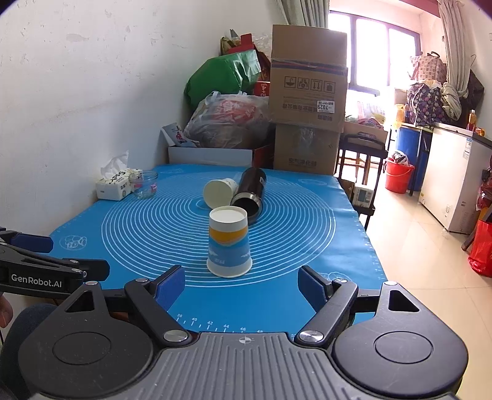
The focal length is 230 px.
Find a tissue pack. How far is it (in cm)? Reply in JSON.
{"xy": [115, 188], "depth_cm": 52.0}
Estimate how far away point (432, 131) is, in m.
1.52
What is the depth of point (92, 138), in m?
0.49
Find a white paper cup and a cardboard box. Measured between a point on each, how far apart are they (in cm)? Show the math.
White paper cup: pixel (219, 192), depth ≈ 48.4 cm
Cardboard box: pixel (308, 72), depth ≈ 60.3 cm
Offset in the image plane ≈ 47.4 cm
Depth offset = 60.3 - 48.4 = 11.9 cm
Distance = sqrt(offset in the image plane^2 + depth offset^2) = sqrt(47.4^2 + 11.9^2) = 48.9 cm
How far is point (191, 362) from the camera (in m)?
0.05
